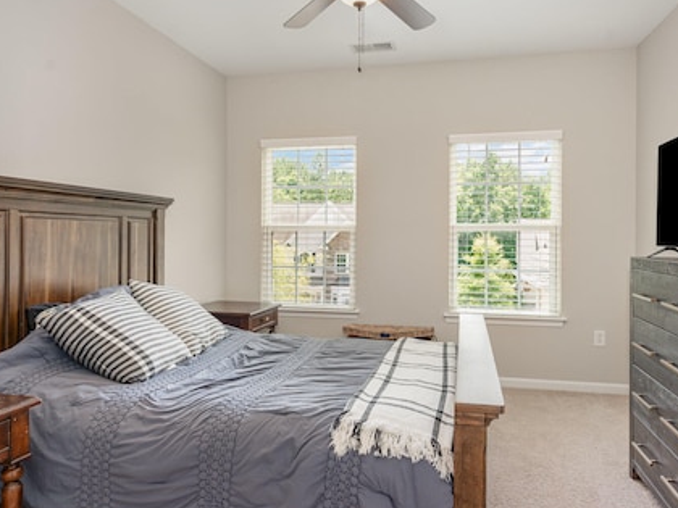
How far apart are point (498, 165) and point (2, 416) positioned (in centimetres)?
372

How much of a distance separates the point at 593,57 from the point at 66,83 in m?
3.80

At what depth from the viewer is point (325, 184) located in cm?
464

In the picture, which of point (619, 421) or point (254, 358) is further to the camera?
point (619, 421)

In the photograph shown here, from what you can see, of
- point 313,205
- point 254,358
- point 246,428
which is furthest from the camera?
point 313,205

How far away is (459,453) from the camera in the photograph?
161 cm

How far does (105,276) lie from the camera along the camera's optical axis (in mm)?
3153

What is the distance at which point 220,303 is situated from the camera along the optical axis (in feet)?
14.1

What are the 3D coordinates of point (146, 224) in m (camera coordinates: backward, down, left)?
(-3.58, -0.21, 1.33)

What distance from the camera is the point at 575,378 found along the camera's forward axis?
13.5 ft

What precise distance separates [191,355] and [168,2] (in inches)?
88.8

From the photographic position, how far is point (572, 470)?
2781 millimetres

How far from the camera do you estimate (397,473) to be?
1637mm

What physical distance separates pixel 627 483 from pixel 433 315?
199cm

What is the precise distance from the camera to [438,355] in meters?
2.69

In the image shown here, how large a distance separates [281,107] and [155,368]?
2987 mm

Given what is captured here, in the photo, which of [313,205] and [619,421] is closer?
[619,421]

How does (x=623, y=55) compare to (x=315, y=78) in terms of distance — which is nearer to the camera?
(x=623, y=55)

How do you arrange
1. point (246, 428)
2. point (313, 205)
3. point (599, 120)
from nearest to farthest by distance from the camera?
1. point (246, 428)
2. point (599, 120)
3. point (313, 205)

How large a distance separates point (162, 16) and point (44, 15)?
0.89 meters

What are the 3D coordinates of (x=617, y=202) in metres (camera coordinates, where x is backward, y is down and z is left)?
(-3.95, -0.42, -2.25)

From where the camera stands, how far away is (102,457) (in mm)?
1899

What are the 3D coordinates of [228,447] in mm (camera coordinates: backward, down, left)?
(-1799, 658, 373)
